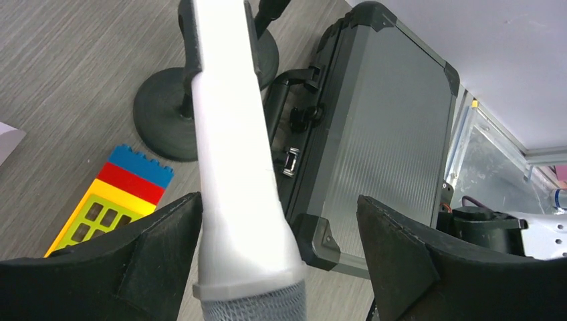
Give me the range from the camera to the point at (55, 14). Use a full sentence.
Relative to the camera, the point at (55, 14) sits at a depth of 30.7 centimetres.
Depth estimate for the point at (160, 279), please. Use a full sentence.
The point at (160, 279) appears at a camera distance of 9.7 centimetres.
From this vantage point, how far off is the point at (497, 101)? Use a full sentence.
The z-distance from the camera to the point at (497, 101) is 58.9 centimetres.
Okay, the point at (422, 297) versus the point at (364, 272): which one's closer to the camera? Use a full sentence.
Of the point at (422, 297) and the point at (364, 272), the lower depth value goes to the point at (422, 297).
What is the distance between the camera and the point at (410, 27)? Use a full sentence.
The estimated depth of the point at (410, 27) from the camera is 52.2 centimetres.
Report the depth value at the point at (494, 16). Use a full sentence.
Along the camera's viewing axis, the point at (494, 16) is 44.2 centimetres out.
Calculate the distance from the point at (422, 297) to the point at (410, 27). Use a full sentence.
The straight-line distance between the point at (422, 297) and the point at (410, 27) is 56.0 centimetres.
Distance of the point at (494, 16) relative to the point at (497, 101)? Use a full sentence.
The Euclidean distance from the point at (497, 101) to the point at (494, 16) measures 21.1 centimetres.
